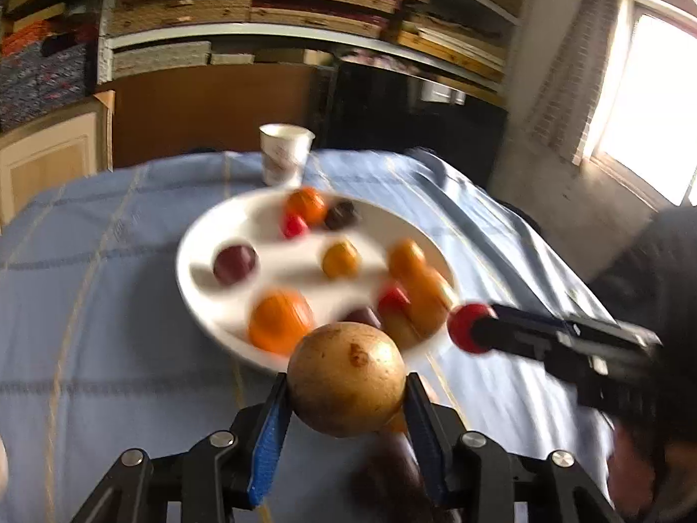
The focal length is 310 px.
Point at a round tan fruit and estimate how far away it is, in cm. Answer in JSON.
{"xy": [346, 376], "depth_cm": 9.9}
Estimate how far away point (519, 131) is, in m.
1.28
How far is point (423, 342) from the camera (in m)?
0.23
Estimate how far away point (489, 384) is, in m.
0.25
